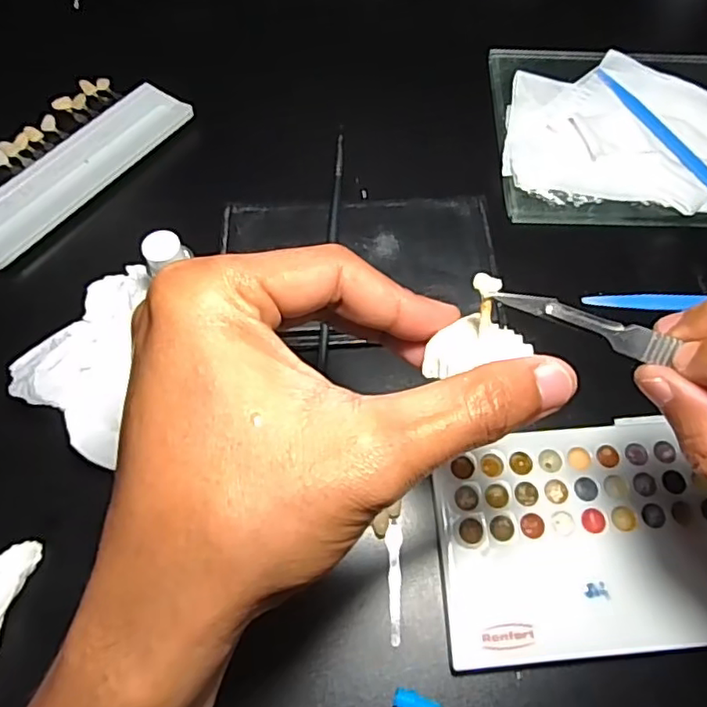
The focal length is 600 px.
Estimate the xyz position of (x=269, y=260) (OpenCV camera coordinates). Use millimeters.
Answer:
(-23, -27, 172)

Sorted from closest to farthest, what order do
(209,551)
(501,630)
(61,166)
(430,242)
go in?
(209,551), (501,630), (430,242), (61,166)

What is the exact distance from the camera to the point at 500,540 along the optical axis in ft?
0.883

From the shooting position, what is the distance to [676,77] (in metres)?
0.366

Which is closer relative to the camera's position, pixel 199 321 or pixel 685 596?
pixel 199 321

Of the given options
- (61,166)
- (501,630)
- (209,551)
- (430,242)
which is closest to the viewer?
(209,551)

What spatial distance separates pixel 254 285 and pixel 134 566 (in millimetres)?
74

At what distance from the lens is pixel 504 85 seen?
1.283 feet

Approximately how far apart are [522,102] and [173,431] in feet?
1.051

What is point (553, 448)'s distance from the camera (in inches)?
11.19

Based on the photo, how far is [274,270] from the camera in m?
0.171

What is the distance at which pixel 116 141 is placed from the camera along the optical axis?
14.78 inches

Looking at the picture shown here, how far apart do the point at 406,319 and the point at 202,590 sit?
0.091 m

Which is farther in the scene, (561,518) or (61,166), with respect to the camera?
(61,166)

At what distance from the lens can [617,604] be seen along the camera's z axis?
25.5 centimetres

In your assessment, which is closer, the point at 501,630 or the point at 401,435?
the point at 401,435

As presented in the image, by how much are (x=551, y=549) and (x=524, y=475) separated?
1.30 inches

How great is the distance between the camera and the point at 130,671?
0.504ft

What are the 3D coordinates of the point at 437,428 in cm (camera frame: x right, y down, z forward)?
(2.2, 1.8, 15.6)

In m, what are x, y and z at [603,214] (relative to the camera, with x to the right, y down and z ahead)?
(0.151, -0.084, 0.346)

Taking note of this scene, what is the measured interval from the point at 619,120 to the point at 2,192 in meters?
0.377

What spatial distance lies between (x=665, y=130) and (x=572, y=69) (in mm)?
81

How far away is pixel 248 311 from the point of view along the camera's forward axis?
16.4 centimetres
